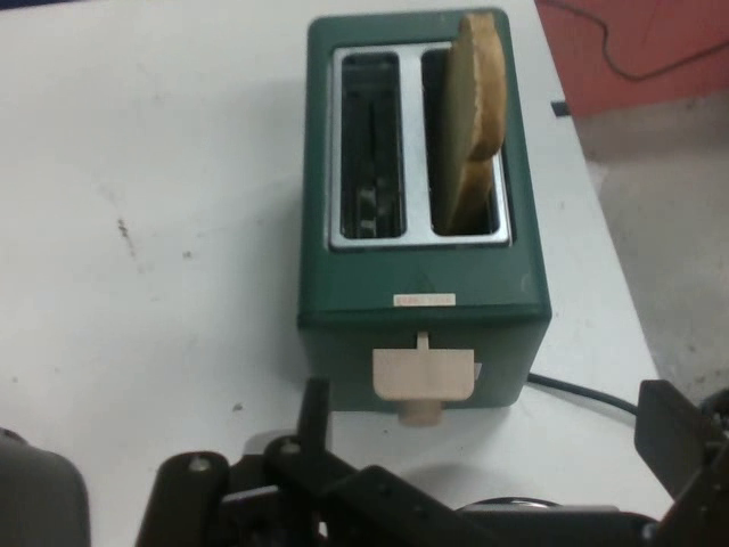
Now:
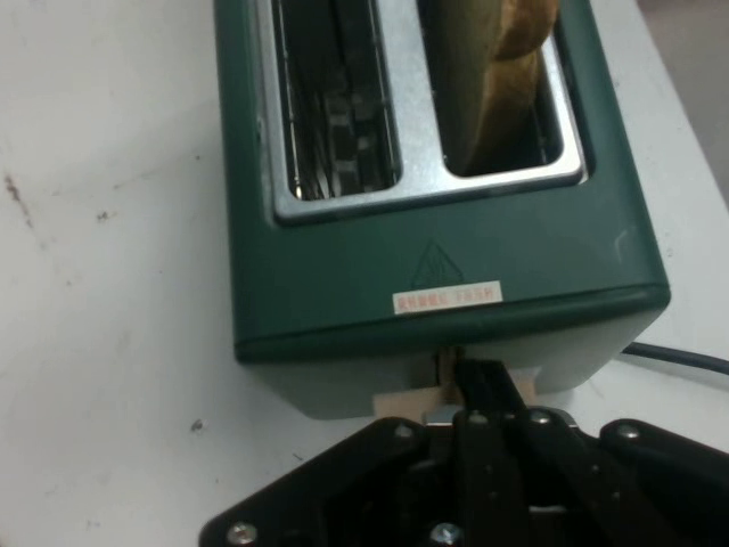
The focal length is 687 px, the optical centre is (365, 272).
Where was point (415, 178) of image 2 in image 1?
[414, 234]
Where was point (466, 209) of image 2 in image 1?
[441, 253]
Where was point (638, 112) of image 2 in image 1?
[575, 224]
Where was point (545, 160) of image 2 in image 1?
[490, 232]
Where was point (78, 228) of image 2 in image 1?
[167, 261]
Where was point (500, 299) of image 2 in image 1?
[454, 303]
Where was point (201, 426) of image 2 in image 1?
[241, 408]
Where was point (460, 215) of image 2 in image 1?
[437, 256]
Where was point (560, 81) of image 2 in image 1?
[502, 189]
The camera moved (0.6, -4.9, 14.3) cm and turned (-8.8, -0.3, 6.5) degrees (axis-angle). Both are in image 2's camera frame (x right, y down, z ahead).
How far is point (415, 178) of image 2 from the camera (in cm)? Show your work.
Same point in image 1: (414, 234)
Lens distortion: small
Without the rotation = (414, 234) rotated by (8.8, 0.3, -6.5) degrees = (408, 121)
Disparity in y = 121 - 178 = -57 px
Pixels from centre = 121 - 272 = -151 px
Depth = (focal length * move down - pixels from centre * move ahead) / disparity = (687 * (-4.9) - (-151) * 14.3) / (-57) = (-3366.3 - (-2159.3)) / (-57) = -1207 / (-57) = 21.2 cm
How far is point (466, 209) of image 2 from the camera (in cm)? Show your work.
Same point in image 1: (441, 253)
Lens distortion: small
Without the rotation = (441, 253) rotated by (8.8, 0.3, -6.5) degrees = (437, 137)
Disparity in y = 137 - 209 = -72 px
Pixels from centre = 137 - 272 = -135 px
Depth = (focal length * move down - pixels from centre * move ahead) / disparity = (687 * (-4.9) - (-135) * 14.3) / (-72) = (-3366.3 - (-1930.5)) / (-72) = -1435.8 / (-72) = 19.9 cm
